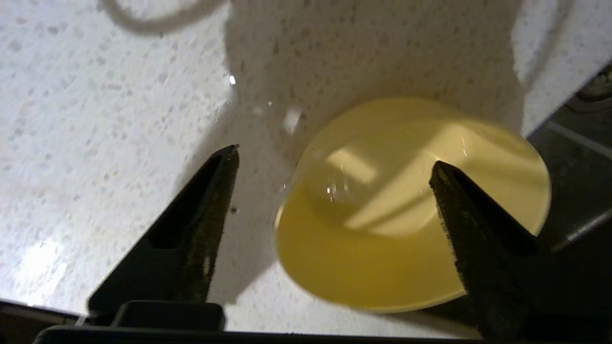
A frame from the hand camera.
- Please identify which of pixel (404, 35) and pixel (243, 186) is nearest the camera.
- pixel (404, 35)
- How distant is pixel (381, 274) from pixel (345, 103)?
- about 4.1 inches
- Less than 10 inches between the lens and pixel (384, 185)? Reply YES or NO.
- YES
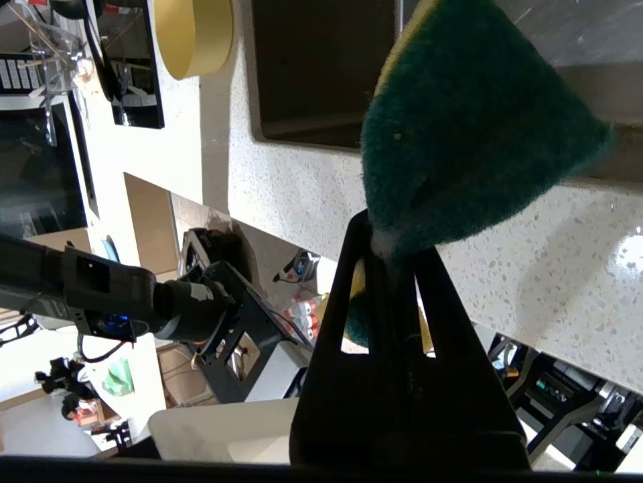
- Please identify which of pixel (100, 25) and pixel (307, 120) is nearest the camera.
- pixel (307, 120)
- How distant is pixel (506, 274) from pixel (321, 211)?
- about 7.5 inches
- Less than 7.1 inches between the lens and pixel (281, 173)? Reply YES or NO.
- NO
